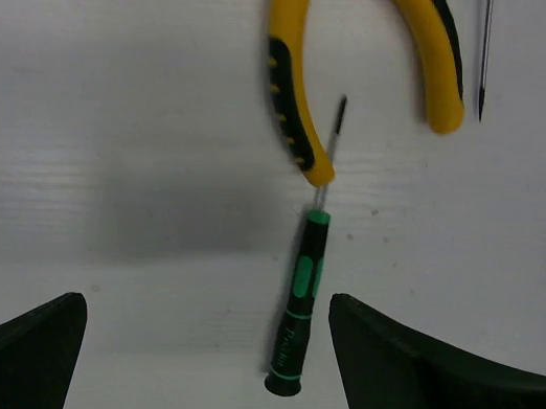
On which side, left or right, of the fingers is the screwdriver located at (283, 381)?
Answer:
right
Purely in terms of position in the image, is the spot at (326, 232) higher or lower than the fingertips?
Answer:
higher
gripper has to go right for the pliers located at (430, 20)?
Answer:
yes
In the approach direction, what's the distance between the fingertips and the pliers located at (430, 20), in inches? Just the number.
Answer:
2.9
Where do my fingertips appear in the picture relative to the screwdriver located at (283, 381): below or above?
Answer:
above
